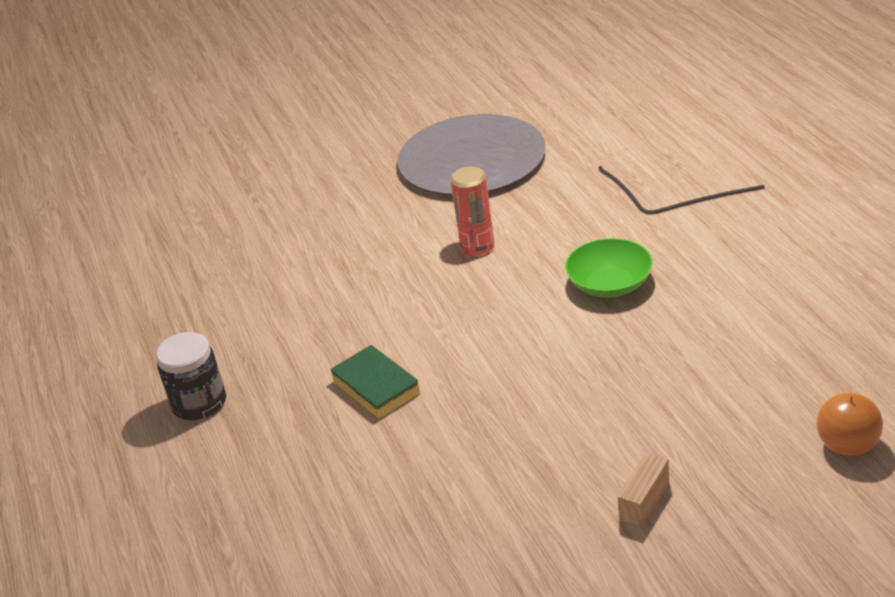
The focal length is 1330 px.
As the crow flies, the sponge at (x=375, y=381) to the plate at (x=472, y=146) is 0.62 meters.
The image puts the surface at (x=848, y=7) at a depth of 2.50 meters.
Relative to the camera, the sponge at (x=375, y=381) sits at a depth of 1.79 meters.
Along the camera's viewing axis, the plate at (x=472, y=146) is 2.27 meters out.
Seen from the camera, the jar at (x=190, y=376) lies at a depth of 1.76 meters.
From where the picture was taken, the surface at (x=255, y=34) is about 2.74 meters away.
